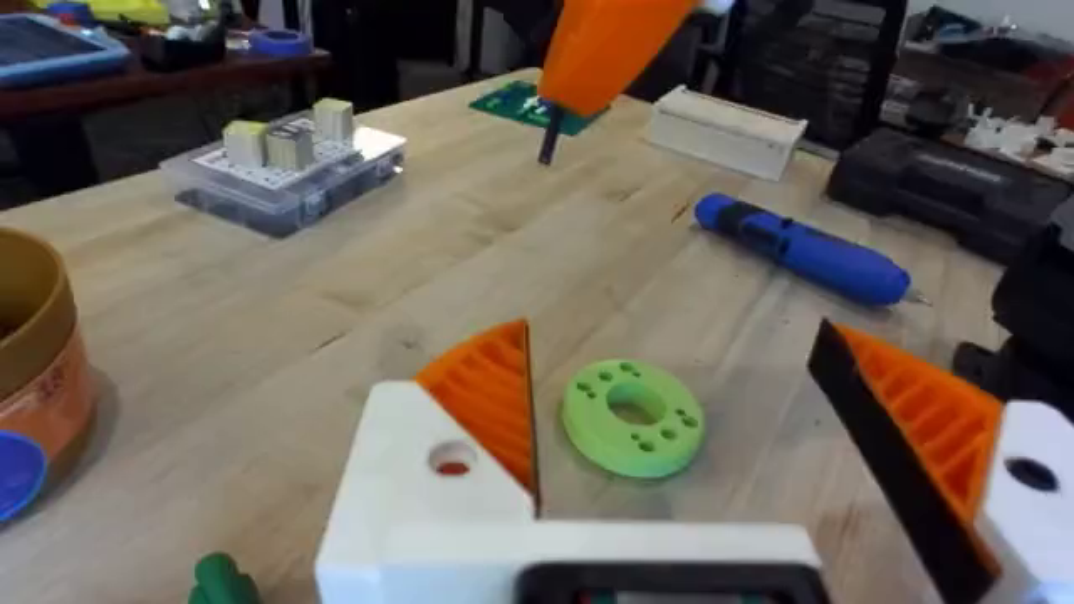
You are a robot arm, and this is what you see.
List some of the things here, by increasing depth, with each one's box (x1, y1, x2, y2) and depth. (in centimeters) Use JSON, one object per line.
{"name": "orange jar", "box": [0, 228, 94, 522], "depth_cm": 27.6}
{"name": "green plastic ring", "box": [560, 359, 705, 478], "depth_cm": 39.1}
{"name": "clear plastic case", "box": [161, 112, 406, 237], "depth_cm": 51.5}
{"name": "blue electric screwdriver", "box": [695, 193, 930, 307], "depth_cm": 53.1}
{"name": "small beige block", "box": [223, 121, 267, 168], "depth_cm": 53.4}
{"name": "small beige block", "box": [267, 124, 315, 171], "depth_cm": 53.5}
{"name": "small beige block", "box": [314, 97, 354, 141], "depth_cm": 58.5}
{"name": "black tool case", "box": [827, 129, 1074, 265], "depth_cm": 64.6}
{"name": "white rectangular box", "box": [648, 86, 807, 181], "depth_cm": 75.4}
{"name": "blue tablet", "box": [0, 13, 129, 87], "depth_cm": 95.7}
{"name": "blue tape roll", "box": [248, 29, 314, 57], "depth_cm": 120.8}

